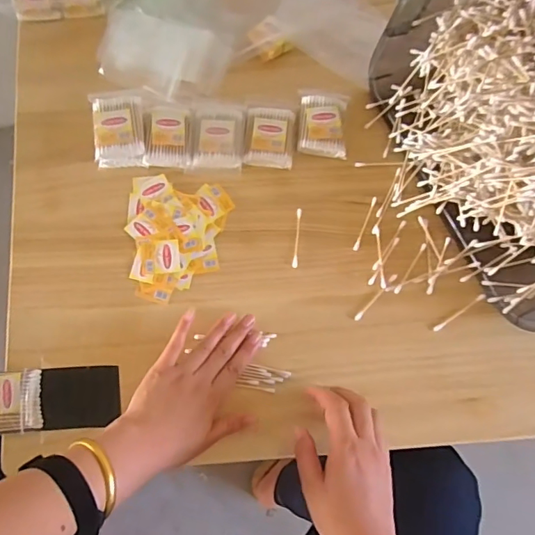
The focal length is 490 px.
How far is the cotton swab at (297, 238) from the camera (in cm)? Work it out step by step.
Edge pixels: (299, 207), (294, 269)
True span ≈ 7.0 cm
Apparent span = √((299 − 294)² + (269 − 207)²) = 62 px
Distance from the camera = focal length × true span ÷ apparent span = 490 × 7.0 ÷ 62 = 55.3 cm
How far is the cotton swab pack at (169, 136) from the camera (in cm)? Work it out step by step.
Edge pixels: (166, 104), (166, 168)
True span ≈ 7.6 cm
Apparent span = 168 − 104 = 64 px
Distance from the camera = focal length × true span ÷ apparent span = 490 × 7.6 ÷ 64 = 58.2 cm
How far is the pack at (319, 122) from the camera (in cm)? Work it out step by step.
Edge pixels: (322, 93), (322, 157)
True span ≈ 7.7 cm
Apparent span = 157 − 93 = 64 px
Distance from the camera = focal length × true span ÷ apparent span = 490 × 7.7 ÷ 64 = 59.0 cm
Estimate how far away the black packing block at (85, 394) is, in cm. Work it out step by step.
Edge pixels: (40, 398), (120, 398)
True span ≈ 8.4 cm
Apparent span = 120 − 40 = 80 px
Distance from the camera = focal length × true span ÷ apparent span = 490 × 8.4 ÷ 80 = 51.5 cm
